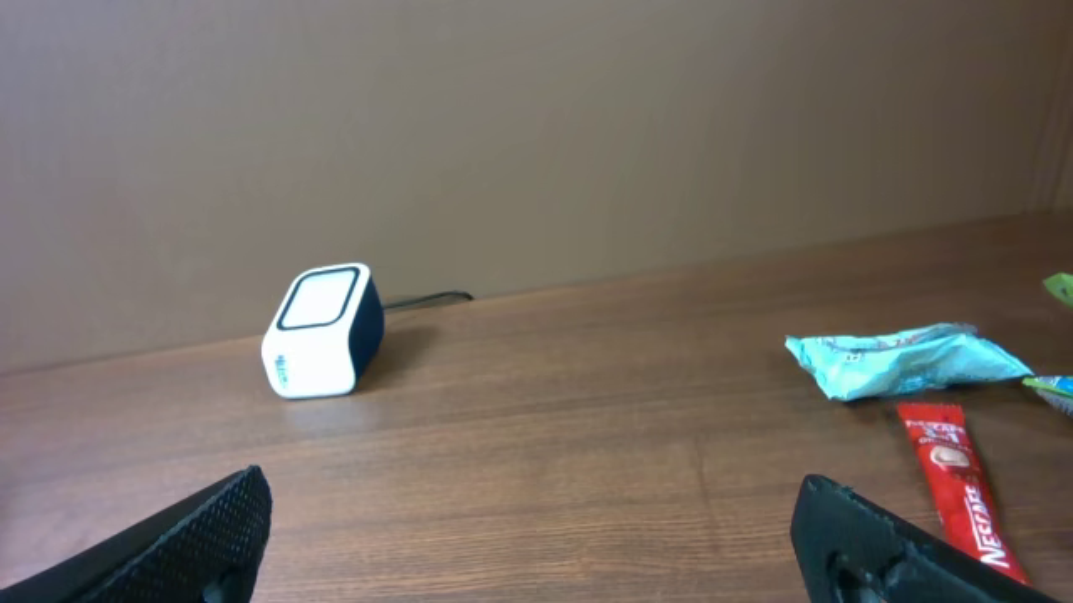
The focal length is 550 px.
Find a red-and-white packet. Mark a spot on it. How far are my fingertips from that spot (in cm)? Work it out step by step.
Where the fingertips would meet: pixel (530, 499), depth ≈ 9.5 cm
Red-and-white packet: pixel (933, 421), depth ≈ 32.9 cm
Ahead = object depth − fingertip depth = 32.9 − 9.5 = 23.4 cm
Right of the fingertips ≈ 24.5 cm
Down from the fingertips ≈ 4.0 cm
Distance = √(ahead² + right² + down²) = √(23.4² + 24.5² + 4.0²) = 34.1 cm
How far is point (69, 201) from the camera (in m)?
0.613
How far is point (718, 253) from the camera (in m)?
0.619
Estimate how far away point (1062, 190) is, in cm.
57.9
